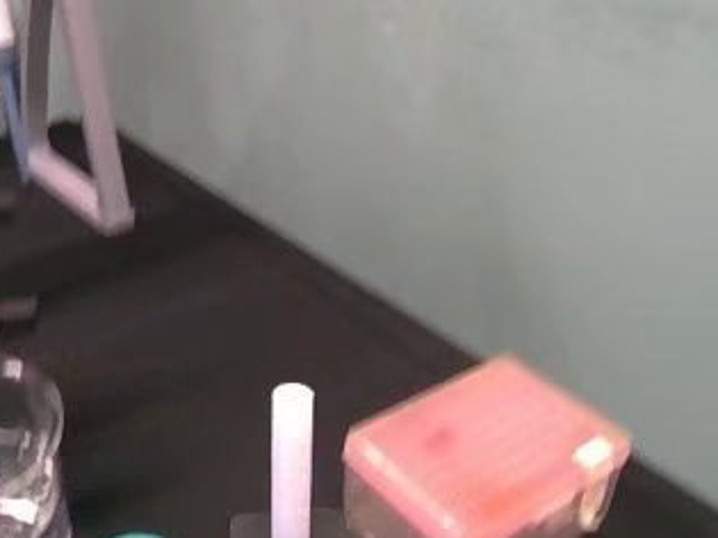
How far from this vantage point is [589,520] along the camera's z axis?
47.3 centimetres

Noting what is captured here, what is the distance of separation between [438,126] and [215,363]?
457mm

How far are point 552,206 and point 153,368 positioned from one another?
453 mm

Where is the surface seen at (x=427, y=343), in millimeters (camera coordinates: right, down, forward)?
(44, 49, 616)

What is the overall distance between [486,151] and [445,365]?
0.368m

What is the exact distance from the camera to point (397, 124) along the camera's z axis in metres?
0.988

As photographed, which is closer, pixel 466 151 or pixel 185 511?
pixel 185 511

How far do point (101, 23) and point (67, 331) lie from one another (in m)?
0.968

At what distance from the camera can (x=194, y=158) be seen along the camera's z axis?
1336mm

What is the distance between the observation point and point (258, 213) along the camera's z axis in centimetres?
125.5

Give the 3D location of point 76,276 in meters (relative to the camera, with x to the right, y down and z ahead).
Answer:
(-0.212, 0.006, 0.655)

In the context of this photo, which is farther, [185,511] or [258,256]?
[258,256]

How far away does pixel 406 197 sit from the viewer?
1.020m

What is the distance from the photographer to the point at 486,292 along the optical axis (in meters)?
0.981

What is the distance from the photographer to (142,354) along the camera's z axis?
22.91 inches

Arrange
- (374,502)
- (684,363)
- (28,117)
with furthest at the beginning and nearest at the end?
1. (684,363)
2. (28,117)
3. (374,502)

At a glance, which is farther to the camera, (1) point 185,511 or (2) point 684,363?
(2) point 684,363

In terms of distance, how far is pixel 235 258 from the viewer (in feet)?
2.268

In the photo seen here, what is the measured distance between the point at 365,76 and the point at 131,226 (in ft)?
1.254

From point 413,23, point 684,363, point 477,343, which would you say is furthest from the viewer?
point 477,343

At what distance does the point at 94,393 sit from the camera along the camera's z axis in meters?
0.545

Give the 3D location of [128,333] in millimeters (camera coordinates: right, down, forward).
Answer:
(-157, 44, 600)

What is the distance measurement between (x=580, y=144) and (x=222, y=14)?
1.803ft
